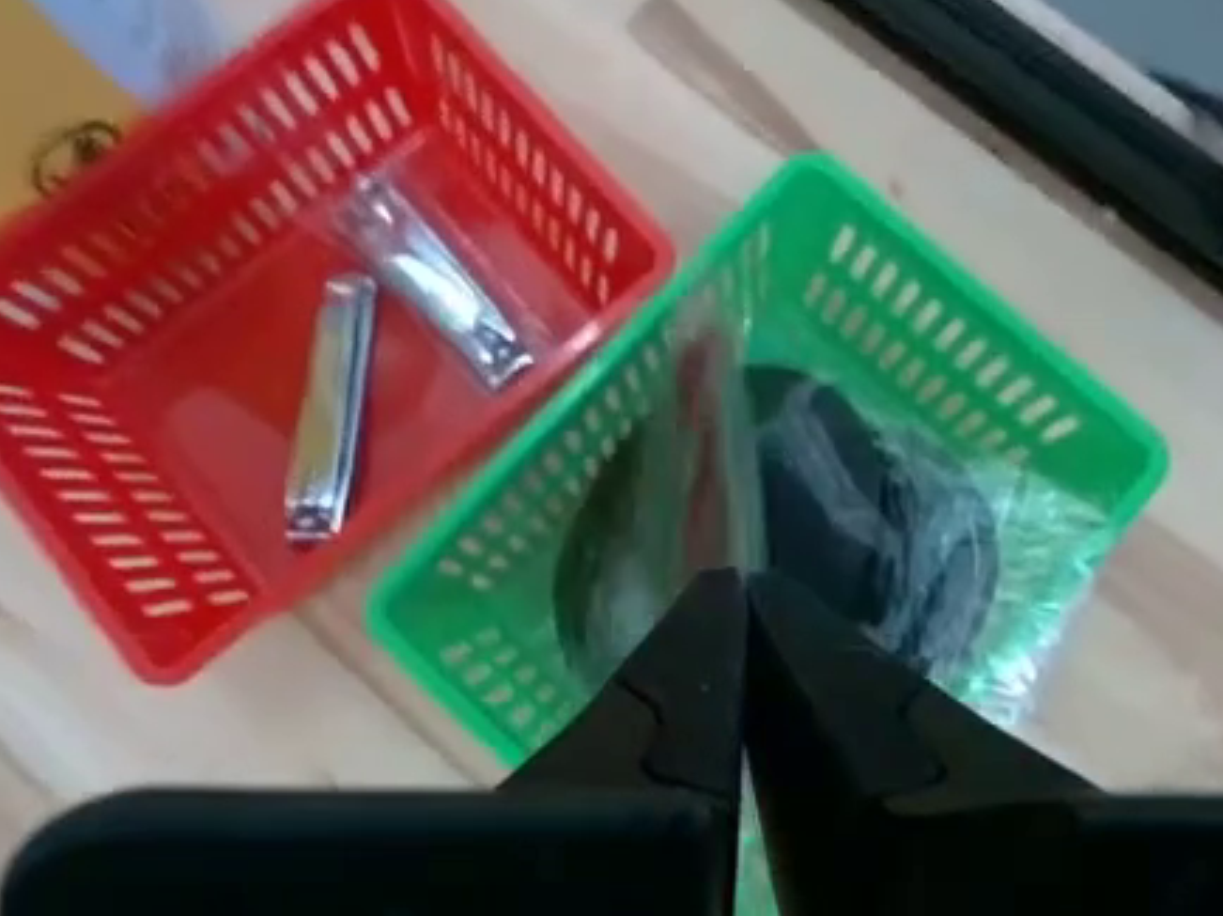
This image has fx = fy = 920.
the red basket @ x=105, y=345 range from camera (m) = 0.256
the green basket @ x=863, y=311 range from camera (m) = 0.246
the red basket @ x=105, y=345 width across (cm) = 15.1
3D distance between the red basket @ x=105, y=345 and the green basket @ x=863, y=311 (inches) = 8.3
